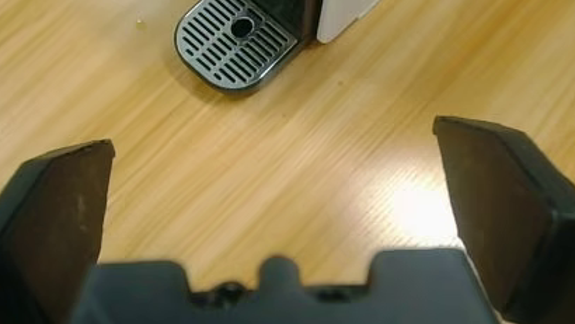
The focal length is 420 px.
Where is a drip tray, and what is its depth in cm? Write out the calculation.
Position in the image: (229, 44)
Opposite edges: (192, 9), (269, 75)
Size in the image = √((269 − 192)² + (75 − 9)²) = 101 px
Actual size ≈ 8.3 cm
Distance from the camera = focal length × actual size / size in the image = 420 × 8.3 / 101 = 34.5 cm
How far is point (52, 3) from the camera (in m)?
0.36
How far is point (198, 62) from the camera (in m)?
0.33
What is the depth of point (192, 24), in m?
0.33
